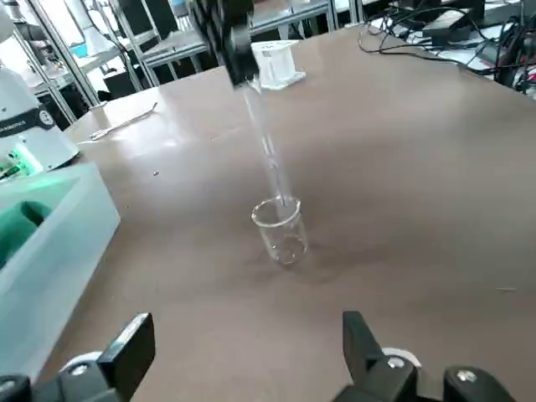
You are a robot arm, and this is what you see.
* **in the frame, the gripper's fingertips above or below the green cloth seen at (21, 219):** Below.
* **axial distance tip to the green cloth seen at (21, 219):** 28.1 cm.
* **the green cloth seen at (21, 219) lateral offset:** Left 32.9 cm.
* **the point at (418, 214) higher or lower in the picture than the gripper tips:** Higher.
